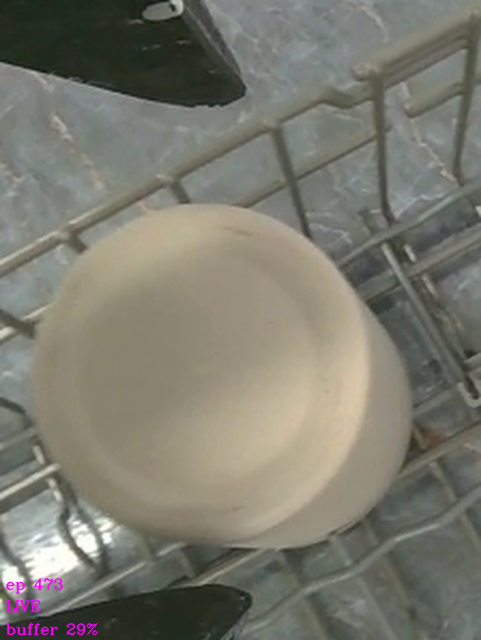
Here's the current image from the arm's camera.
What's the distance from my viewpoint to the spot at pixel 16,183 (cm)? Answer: 33.3 centimeters
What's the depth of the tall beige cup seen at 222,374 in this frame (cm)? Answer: 14.9 centimeters
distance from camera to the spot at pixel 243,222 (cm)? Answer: 15.4 centimeters
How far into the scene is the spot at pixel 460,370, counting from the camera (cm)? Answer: 28.0 centimeters
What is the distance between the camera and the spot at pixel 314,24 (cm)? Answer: 33.0 centimeters
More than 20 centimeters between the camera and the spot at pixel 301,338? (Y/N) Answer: N
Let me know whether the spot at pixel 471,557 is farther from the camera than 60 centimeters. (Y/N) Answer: N
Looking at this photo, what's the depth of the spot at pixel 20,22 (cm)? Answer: 11.8 centimeters
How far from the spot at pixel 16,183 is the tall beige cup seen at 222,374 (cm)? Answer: 21.0 centimeters
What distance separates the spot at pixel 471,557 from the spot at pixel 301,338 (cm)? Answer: 15.4 centimeters
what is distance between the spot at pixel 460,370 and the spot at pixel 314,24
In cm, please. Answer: 14.8 centimeters
